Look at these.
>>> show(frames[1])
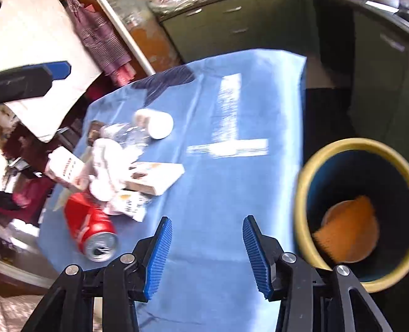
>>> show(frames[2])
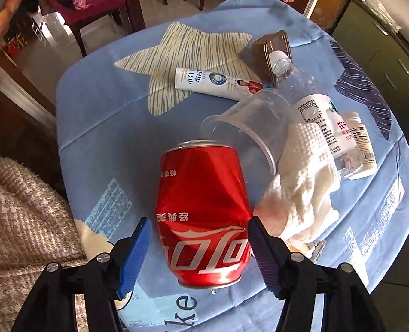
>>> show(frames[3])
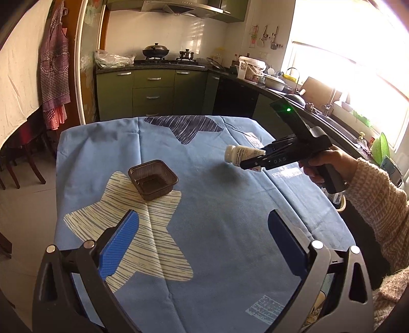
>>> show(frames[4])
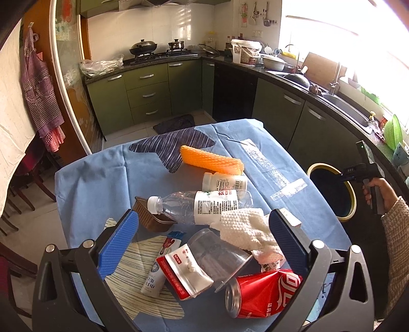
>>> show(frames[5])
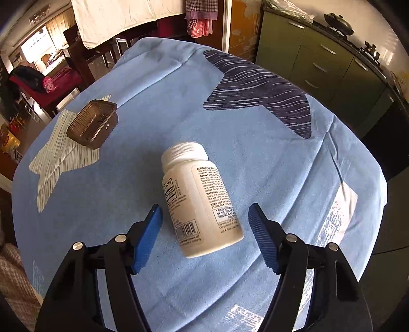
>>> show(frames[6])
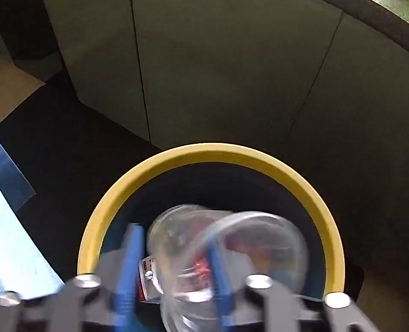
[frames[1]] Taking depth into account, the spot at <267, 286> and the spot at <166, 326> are 17.4cm apart.
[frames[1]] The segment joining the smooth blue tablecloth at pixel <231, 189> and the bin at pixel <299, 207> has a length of 8.8cm.
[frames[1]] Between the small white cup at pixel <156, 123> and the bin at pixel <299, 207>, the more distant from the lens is the small white cup.
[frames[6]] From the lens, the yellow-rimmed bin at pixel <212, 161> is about 26.2cm away.
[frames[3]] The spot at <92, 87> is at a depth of 112.1cm.
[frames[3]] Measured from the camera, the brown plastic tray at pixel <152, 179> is 28.1cm away.
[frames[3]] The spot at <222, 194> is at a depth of 28.4cm.
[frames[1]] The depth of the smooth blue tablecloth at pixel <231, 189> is 22.6cm.
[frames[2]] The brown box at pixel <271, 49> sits 19.2cm from the camera.
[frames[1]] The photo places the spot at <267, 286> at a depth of 6.4cm.
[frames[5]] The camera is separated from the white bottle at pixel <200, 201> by 9.7cm.
